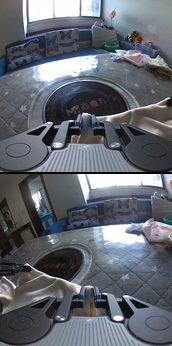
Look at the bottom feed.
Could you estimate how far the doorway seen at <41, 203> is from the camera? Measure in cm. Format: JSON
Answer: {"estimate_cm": 334.0}
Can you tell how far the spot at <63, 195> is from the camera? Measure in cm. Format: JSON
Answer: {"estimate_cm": 176.9}
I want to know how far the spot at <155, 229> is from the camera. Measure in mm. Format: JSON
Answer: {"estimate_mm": 271}
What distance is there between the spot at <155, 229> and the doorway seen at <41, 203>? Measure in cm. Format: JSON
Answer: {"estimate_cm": 439.0}
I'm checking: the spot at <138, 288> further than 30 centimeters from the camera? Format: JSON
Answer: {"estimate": false}
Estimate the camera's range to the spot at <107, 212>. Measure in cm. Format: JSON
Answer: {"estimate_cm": 158.1}
